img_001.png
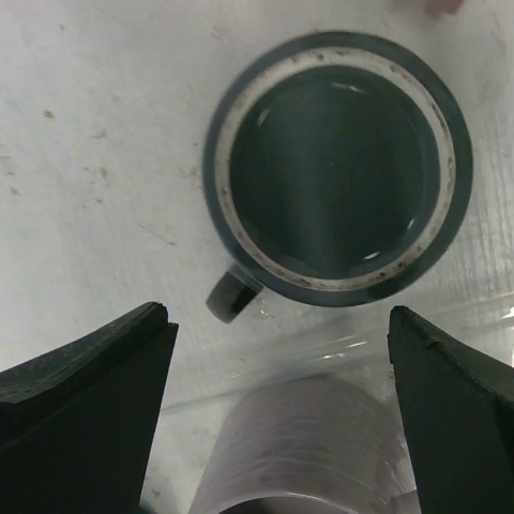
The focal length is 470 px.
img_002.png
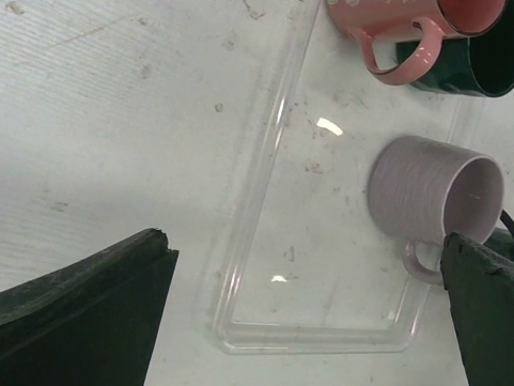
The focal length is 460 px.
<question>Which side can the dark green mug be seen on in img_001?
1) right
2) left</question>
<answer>1)</answer>
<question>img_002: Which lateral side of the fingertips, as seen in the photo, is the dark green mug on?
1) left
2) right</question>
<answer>2)</answer>
